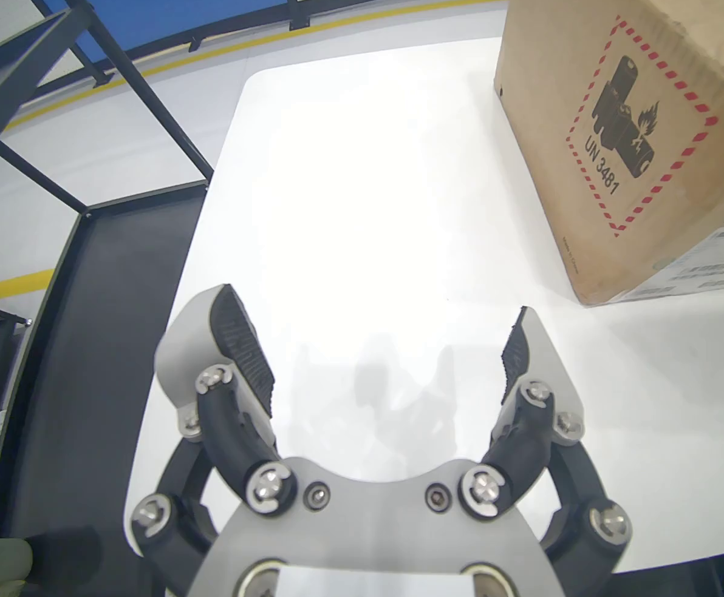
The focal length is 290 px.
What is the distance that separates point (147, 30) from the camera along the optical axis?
1695 mm

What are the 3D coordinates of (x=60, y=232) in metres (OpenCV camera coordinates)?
(-1.366, -0.300, 1.284)

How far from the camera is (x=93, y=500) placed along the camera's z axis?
416 mm

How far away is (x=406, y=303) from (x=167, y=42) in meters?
2.615

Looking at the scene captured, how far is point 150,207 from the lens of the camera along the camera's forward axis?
2.194 feet

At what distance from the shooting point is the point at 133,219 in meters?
0.663

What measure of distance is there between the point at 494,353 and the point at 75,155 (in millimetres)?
2333

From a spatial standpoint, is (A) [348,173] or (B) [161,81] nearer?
(A) [348,173]

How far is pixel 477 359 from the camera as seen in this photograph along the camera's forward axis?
217 millimetres

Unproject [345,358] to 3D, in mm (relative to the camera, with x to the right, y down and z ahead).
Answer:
(-12, 48, 234)

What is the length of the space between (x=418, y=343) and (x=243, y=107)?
0.416 meters

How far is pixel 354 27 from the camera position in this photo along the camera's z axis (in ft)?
5.372

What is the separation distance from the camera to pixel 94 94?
1819 millimetres

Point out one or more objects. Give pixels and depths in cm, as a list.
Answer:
- black shelf (59, 349): 54.9 cm

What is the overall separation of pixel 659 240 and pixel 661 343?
0.363ft

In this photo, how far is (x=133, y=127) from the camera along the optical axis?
1.568 meters

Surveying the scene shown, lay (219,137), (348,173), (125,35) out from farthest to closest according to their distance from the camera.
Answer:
(125,35), (219,137), (348,173)

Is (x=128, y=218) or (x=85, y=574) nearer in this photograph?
(x=85, y=574)
